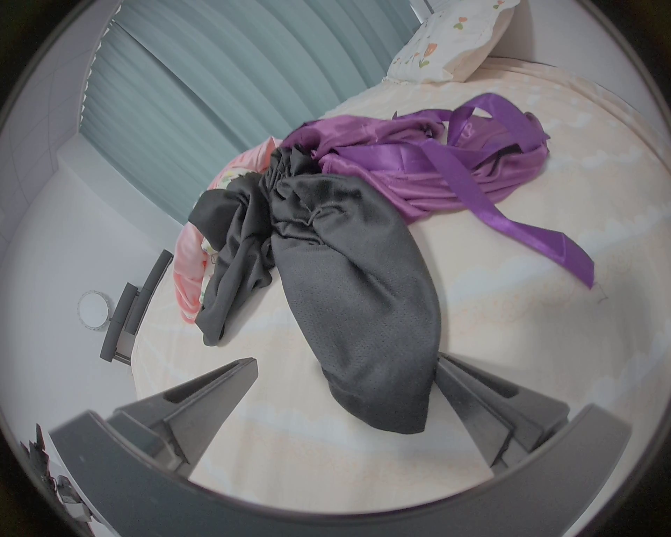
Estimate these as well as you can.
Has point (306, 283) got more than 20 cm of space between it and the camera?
no
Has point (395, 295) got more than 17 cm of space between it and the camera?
no
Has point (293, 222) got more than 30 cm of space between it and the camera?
no
